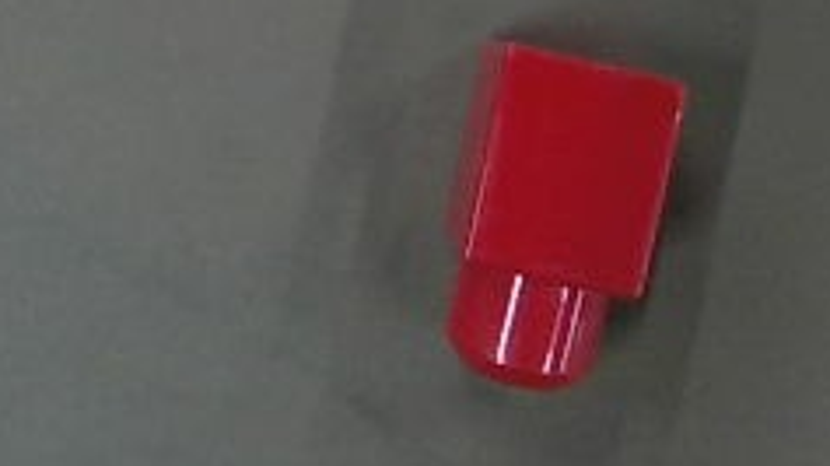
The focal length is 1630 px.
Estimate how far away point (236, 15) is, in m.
0.271
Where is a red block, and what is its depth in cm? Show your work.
Location: (576, 138)
Endpoints: (453, 201), (652, 241)
Size in pixels = sqrt((652 - 453)**2 + (241 - 201)**2) = 203 px
Physical size ~ 3.2 cm
Depth = focal length * physical size / size in pixels = 1630 * 3.2 / 203 = 25.7 cm
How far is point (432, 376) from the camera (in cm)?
27.3
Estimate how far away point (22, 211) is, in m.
0.272
